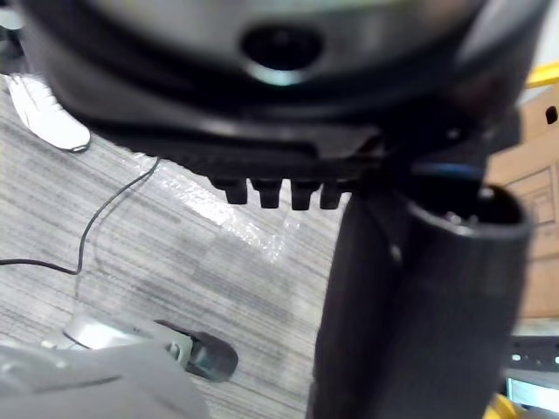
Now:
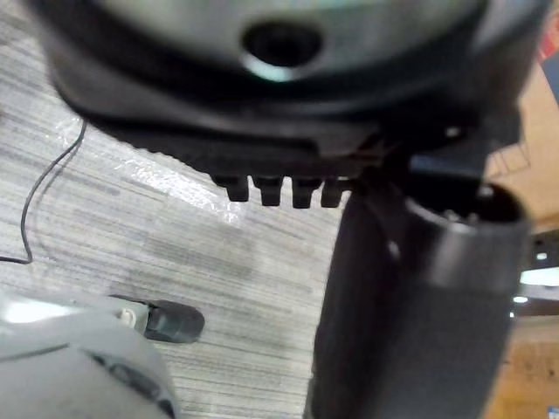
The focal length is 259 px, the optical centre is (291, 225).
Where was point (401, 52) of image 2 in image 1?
on the gripper
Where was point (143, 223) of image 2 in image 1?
[196, 252]
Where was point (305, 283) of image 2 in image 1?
hidden
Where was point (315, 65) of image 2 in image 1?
moved
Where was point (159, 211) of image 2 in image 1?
[211, 242]
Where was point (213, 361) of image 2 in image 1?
[240, 405]
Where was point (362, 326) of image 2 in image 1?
on the gripper
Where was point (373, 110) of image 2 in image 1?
on the gripper
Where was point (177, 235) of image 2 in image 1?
[224, 268]
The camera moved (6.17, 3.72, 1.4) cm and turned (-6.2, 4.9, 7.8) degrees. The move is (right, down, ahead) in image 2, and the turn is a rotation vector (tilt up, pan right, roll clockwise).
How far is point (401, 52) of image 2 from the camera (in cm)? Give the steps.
In image 1: it moves with the camera, so can't triangulate
Estimated depth ≈ 4.2 cm
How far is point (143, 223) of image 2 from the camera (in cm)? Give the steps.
In image 1: (196, 252)
Lens distortion: small
Without the rotation = (196, 252) rotated by (6.2, -4.9, -7.8) degrees = (174, 239)
Parallax in x = 174 - 143 = 31 px
Pixels from centre = 174 - 291 = -117 px
Depth = (focal length × move right - pixels from centre × move ahead) / parallax = (259 × 6.17 - (-117) × 1.4) / 31 = (1598.03 - (-163.8)) / 31 = 1761.83 / 31 = 56.8 cm
